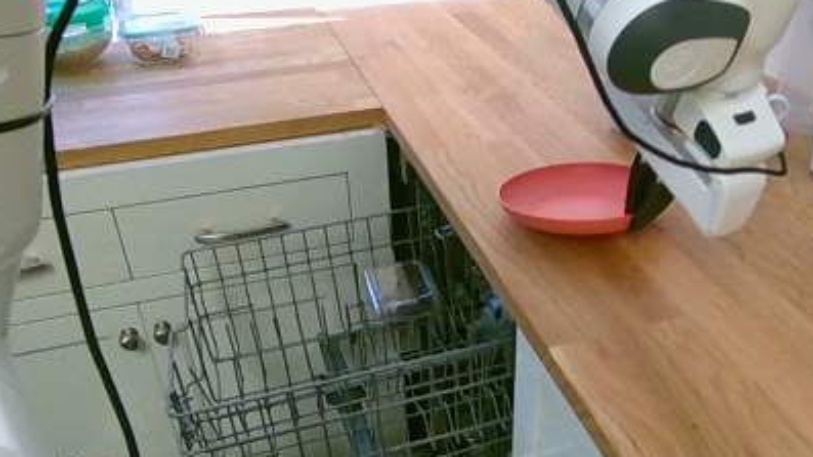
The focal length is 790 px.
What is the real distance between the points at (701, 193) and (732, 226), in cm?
3.9
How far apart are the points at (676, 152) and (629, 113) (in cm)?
7.5
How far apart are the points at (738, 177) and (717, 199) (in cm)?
2.5
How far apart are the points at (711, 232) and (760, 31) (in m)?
0.178
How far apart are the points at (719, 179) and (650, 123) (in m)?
0.108
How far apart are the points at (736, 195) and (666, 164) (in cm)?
8.6
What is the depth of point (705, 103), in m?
0.644
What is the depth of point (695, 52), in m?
0.560
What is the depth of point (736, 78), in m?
0.629
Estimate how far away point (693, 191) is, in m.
0.702
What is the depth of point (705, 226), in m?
0.698
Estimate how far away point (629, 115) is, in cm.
76.1
